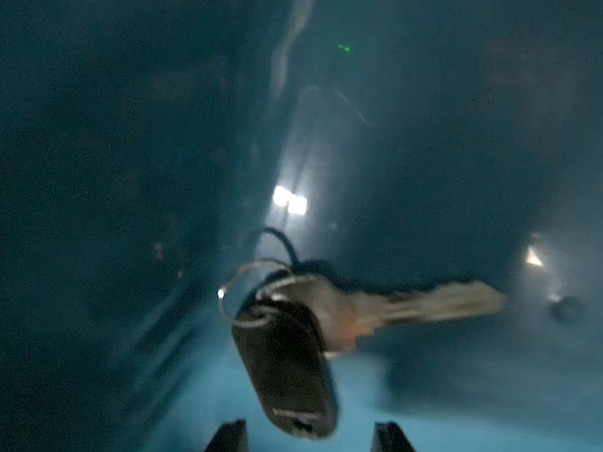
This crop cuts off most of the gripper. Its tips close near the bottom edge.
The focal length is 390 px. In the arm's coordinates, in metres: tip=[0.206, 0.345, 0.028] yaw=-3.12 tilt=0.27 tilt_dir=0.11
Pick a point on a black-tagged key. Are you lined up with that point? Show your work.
Black-tagged key: pixel (286, 369)
Going straight down, the gripper lands at: (330, 414)
Error right in the picture ≈ -0.012 m
Error up in the picture ≈ 0.013 m
Picture right, in the arm's axes = (cos(yaw), sin(yaw)) = (cos(-3.12), sin(-3.12)) = (-1.000, -0.022)
Picture up, in the arm's axes = (-sin(yaw), cos(yaw)) = (0.022, -1.000)
Move = error right · picture right + error up · picture up = -0.012 · (-1.000, -0.022) + 0.013 · (0.022, -1.000) = (0.012, -0.013) m
Target = tip + move = (0.206, 0.345) + (0.012, -0.013) = (0.218, 0.332) m
Distance to move = √(0.012² + (-0.013)²) = 0.018 m
Lined up (within 0.02 m)? 0.018 < 0.02, so yes
